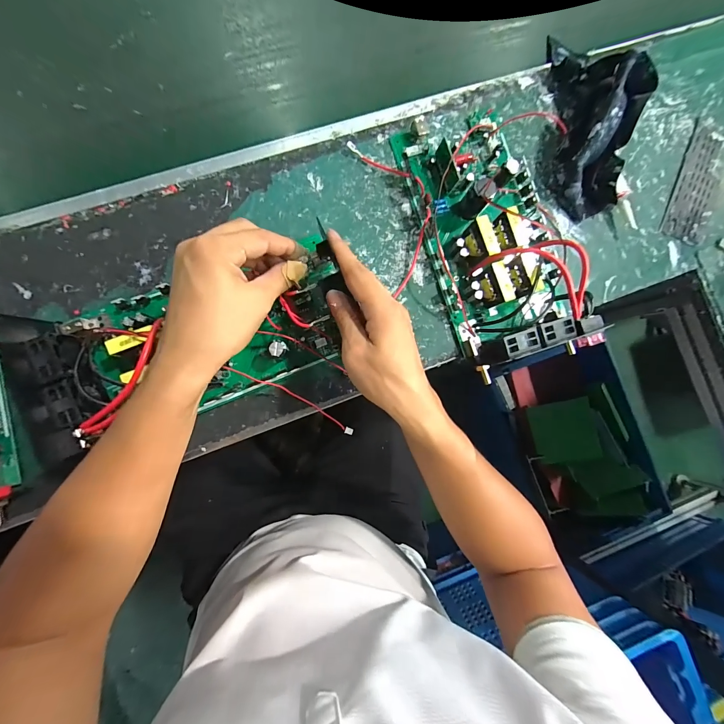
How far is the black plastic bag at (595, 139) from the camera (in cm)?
34.8
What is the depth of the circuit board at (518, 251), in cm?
33.4
